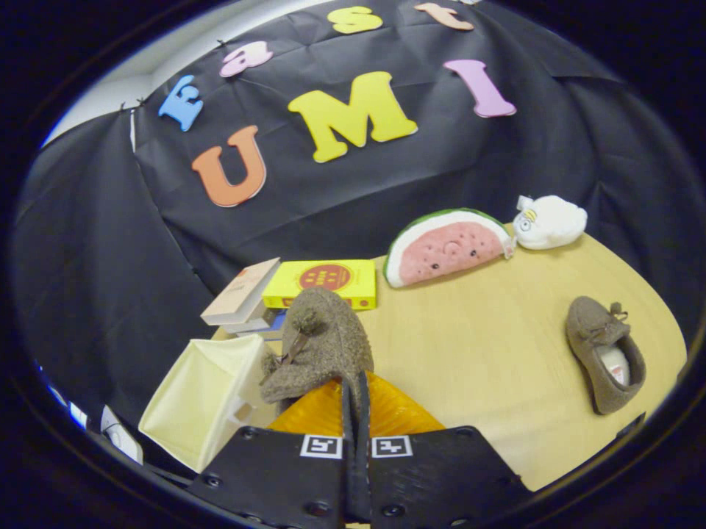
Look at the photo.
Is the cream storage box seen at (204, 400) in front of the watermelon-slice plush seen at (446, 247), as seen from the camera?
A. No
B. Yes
B
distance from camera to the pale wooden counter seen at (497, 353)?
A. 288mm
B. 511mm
A
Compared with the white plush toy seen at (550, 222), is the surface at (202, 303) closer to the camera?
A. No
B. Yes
A
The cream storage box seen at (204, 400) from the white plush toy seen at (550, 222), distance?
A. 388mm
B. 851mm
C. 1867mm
B
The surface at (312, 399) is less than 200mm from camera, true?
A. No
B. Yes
B
